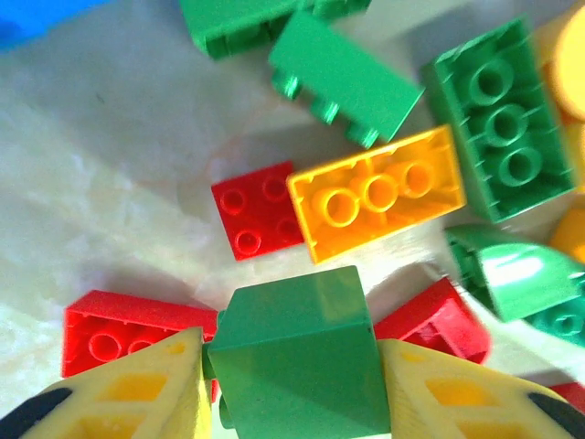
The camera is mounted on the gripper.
1. Distance of the small red four-stud brick at <256, 208> relative to the surface at <125, 334> in inches?
3.0
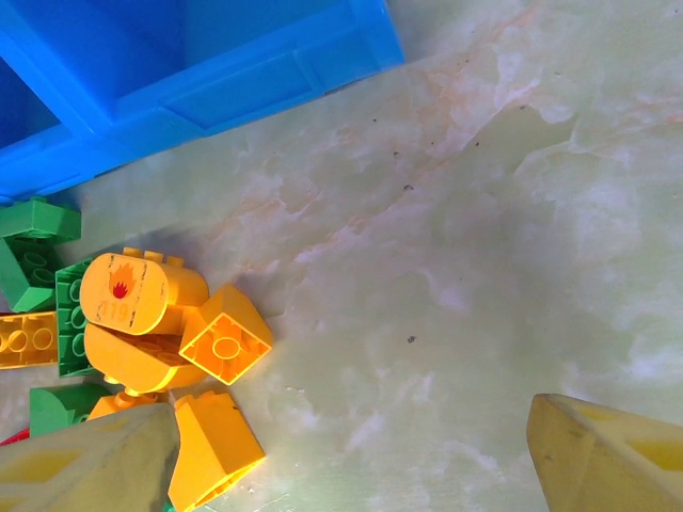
2. Distance of the hollow orange-yellow cube brick at <226, 347> relative to the pale green marbled worktop at <480, 213> in inches?
5.3
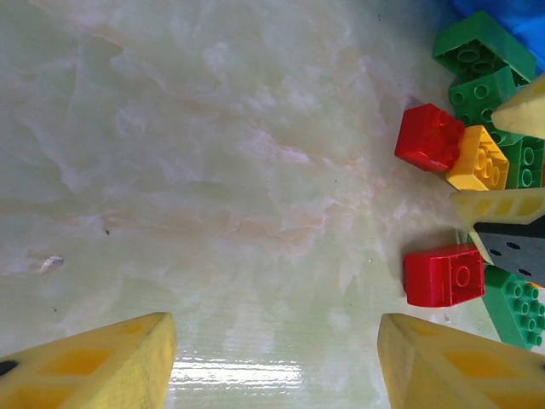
3. Distance of the surface at <473, 150> relative to the red brick at <441, 273> in inches?
3.0
